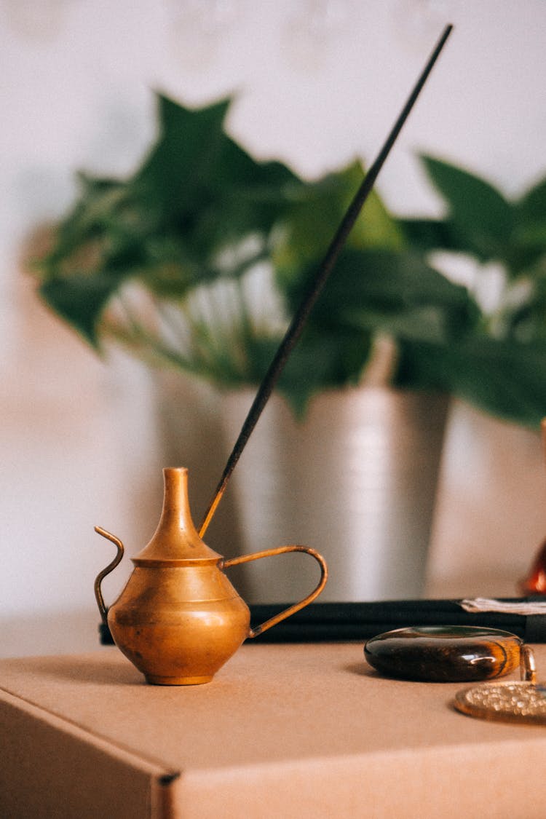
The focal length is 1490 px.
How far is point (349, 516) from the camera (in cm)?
73.0
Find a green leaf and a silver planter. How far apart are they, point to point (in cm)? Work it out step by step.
Green leaf: pixel (389, 296), depth ~ 70.2 cm
Silver planter: pixel (339, 491), depth ~ 72.9 cm
Difference across the image ~ 9.6 cm
Depth difference = 72.9 - 70.2 = 2.7 cm
Straight-line distance = sqrt(difference across the image**2 + depth difference**2) = sqrt(9.6**2 + 2.7**2) = 10.0 cm
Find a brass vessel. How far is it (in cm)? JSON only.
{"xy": [183, 598], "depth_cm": 46.8}
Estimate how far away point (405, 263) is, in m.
0.699
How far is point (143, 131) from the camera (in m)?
0.825
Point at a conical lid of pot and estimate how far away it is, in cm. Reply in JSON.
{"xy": [175, 529], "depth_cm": 48.7}
